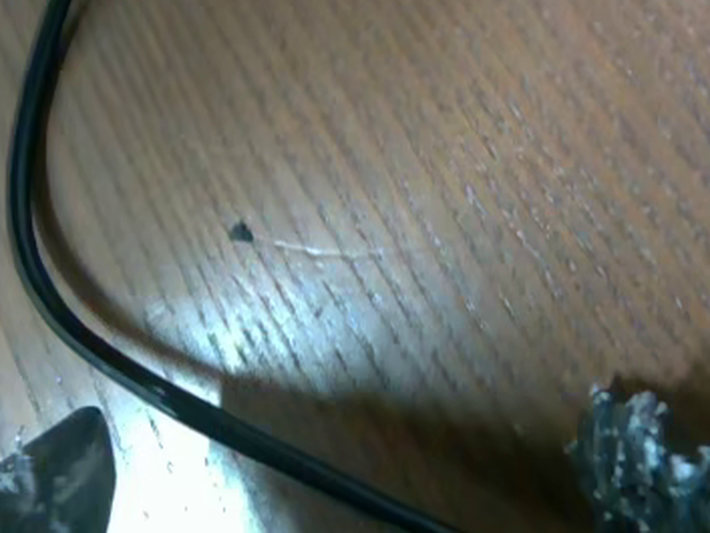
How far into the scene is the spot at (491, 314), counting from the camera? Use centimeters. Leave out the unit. 10.6
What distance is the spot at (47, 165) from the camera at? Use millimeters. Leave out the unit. 129
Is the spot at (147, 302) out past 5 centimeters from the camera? Yep.
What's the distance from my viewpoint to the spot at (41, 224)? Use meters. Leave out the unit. 0.129
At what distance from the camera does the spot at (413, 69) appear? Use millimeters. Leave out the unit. 112
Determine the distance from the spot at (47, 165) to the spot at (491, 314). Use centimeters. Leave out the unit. 9.2
